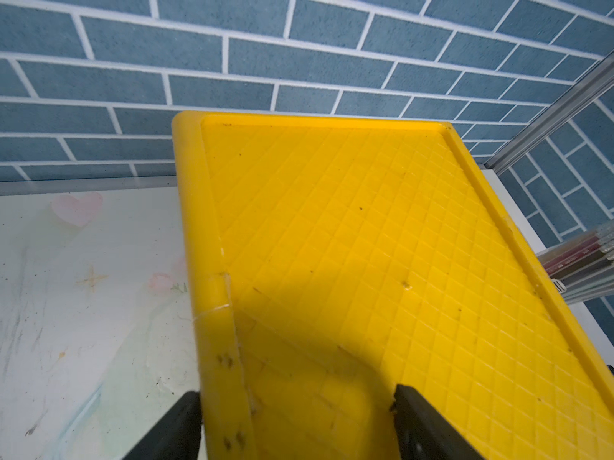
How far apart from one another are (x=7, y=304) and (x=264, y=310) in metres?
0.326

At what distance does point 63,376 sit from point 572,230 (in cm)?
86.0

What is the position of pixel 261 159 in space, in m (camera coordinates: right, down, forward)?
(-0.023, -0.031, 0.127)

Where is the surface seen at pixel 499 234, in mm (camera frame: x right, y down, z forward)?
(116, 3, 160)

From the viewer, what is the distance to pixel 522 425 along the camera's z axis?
0.339 feet

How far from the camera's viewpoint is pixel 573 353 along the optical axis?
0.132 m

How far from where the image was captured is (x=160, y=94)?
0.291 metres

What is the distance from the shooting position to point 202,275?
0.084m

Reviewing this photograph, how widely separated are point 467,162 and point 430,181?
0.123 feet

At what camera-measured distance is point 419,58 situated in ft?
1.184

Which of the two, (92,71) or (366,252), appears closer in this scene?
(366,252)

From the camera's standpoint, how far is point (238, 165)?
0.395 feet

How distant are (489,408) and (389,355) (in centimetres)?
4.6

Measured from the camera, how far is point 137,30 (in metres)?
0.241

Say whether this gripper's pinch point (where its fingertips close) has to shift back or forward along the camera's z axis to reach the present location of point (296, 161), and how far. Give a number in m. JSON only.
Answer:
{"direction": "forward", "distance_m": 0.042}

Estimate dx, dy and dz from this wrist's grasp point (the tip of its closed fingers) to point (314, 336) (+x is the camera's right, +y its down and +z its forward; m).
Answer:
(0.006, -0.019, 0.002)

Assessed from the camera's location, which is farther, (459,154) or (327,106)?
(327,106)

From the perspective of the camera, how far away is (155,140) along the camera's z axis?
0.336 meters

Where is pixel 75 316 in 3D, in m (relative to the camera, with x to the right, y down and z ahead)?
(-0.243, 0.084, 0.255)

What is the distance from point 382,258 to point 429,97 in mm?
398

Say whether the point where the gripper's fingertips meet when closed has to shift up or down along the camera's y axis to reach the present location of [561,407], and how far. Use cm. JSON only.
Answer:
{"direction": "down", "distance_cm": 1.8}

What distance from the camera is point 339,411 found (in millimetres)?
84

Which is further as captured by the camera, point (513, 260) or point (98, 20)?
point (98, 20)

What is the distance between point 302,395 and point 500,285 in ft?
0.395

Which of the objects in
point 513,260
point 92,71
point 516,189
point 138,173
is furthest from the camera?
point 516,189

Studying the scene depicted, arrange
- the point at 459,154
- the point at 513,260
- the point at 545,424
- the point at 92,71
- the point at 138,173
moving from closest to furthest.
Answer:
the point at 545,424
the point at 513,260
the point at 459,154
the point at 92,71
the point at 138,173

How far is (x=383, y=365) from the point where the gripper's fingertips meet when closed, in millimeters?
34
